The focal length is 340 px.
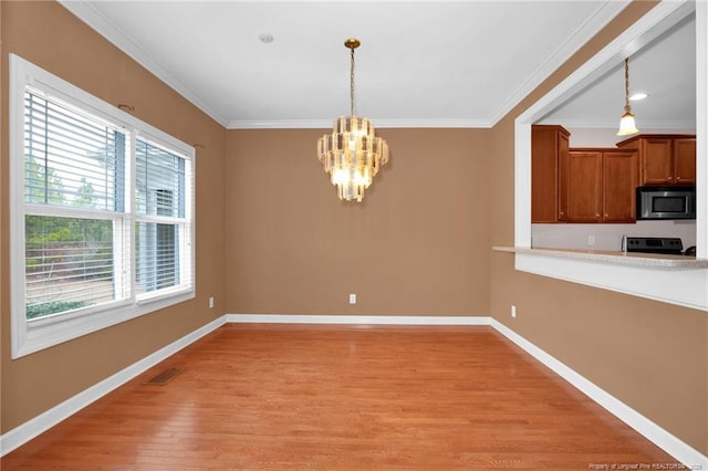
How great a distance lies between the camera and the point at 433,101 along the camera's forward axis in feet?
13.3

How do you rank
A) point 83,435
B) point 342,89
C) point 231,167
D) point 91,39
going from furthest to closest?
point 231,167 > point 342,89 > point 91,39 > point 83,435

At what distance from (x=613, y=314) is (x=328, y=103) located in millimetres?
3507

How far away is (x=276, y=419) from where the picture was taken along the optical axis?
232 cm

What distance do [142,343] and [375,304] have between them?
2791 millimetres

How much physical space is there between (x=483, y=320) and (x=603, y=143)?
2.98 meters

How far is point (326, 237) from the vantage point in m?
4.82

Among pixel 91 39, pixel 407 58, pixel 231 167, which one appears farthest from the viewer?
pixel 231 167

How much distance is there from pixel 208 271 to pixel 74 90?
2487 mm

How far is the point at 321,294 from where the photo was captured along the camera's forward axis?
4.82 m

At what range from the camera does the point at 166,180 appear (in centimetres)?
356

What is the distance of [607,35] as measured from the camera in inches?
96.9

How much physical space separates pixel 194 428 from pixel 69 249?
149 cm

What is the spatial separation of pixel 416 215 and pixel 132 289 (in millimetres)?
3411

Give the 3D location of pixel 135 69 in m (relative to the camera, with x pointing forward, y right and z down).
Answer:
(2.99, -1.91, -1.46)

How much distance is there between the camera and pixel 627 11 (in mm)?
2273

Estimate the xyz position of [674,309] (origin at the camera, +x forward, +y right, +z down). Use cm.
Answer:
(195, 182, 42)

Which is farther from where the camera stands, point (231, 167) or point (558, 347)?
point (231, 167)

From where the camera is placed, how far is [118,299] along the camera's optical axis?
2824mm

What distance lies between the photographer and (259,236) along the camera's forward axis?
4863 millimetres

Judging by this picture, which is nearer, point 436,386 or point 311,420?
point 311,420

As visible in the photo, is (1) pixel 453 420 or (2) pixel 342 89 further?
(2) pixel 342 89

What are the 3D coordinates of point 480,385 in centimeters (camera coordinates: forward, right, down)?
(286, 106, 125)
